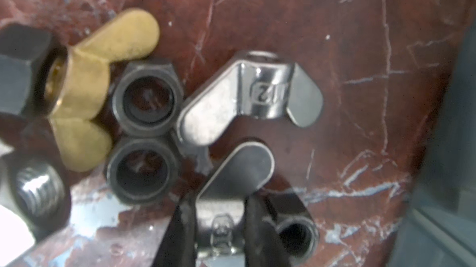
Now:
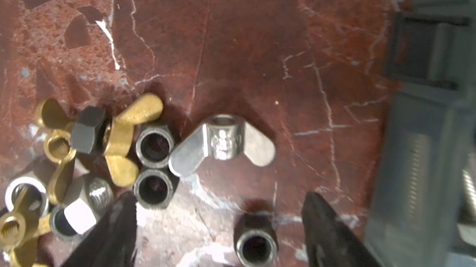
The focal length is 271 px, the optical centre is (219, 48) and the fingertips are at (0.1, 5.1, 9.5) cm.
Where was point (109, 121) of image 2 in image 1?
[59, 55]
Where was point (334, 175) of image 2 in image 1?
[382, 135]
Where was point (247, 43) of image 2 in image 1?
out of view
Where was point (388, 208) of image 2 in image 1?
[458, 172]
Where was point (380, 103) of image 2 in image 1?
[444, 44]
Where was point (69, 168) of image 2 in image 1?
out of view
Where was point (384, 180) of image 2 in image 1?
[447, 138]
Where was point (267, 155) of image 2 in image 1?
[313, 111]
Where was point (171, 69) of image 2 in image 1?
out of view
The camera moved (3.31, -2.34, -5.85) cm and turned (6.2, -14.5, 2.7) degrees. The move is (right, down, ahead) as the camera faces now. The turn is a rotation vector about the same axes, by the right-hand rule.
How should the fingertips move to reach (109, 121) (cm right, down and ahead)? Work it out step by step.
Same point in image 1: (59, 55)
Lens distortion: small, but non-square pixels can throw off triangulation
Depth by eye: about 14.0 cm
Right of the camera: about -5.7 cm
Down from the camera: about 3.5 cm
From the fingertips = (right, down, depth) - fingertips = (-5.7, 3.5, 14.0) - (0.1, 5.1, 9.5) = (-5.8, -1.6, 4.5) cm
Between the fingers? no
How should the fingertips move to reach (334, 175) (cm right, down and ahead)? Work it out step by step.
Same point in image 1: (382, 135)
Lens distortion: small
Corrected for the turn = (382, 135) rotated by (-6.2, 14.5, -2.7) degrees = (513, 182)
Parallax in x = 513 - 334 = 179 px
Pixels from centre = 513 - 219 = 294 px
Depth = (focal length * move right - pixels from centre * move ahead) / parallax = (271 * 3.31 - 294 * (-5.85)) / 179 = (897.01 - (-1719.9)) / 179 = 2616.91 / 179 = 14.6 cm
Right of the camera: about 6.2 cm
Down from the camera: about 6.4 cm
From the fingertips = (right, down, depth) - fingertips = (6.2, 6.4, 14.6) - (0.1, 5.1, 9.5) = (6.1, 1.3, 5.1) cm
Between the fingers? no
